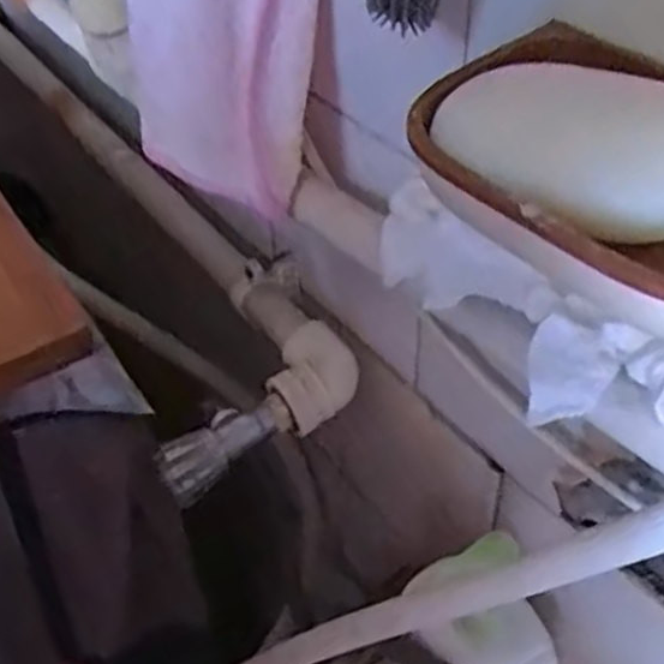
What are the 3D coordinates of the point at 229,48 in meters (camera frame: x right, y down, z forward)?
(-0.049, -0.139, 0.432)

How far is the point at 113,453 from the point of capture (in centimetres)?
47.7

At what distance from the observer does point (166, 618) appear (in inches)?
22.99

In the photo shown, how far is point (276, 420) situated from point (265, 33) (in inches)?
8.28

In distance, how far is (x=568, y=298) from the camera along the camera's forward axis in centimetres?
33.4

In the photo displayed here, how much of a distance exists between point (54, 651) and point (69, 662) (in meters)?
0.017

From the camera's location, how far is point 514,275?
0.344 meters

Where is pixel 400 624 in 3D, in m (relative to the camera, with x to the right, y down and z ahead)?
(0.032, 0.138, 0.392)

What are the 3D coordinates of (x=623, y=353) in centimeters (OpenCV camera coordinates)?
(10.9, 0.8, 31.1)

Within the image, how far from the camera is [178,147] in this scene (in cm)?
49.2

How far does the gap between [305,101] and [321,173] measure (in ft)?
0.116

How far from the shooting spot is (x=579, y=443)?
1.293 feet

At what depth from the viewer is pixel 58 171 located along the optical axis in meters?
0.728

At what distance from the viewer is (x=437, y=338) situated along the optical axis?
0.484m

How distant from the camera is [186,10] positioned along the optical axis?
0.431 meters

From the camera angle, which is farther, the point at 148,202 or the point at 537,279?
the point at 148,202

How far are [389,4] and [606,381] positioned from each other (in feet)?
0.516

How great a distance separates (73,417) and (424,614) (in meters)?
0.203

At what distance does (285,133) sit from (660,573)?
0.282 m
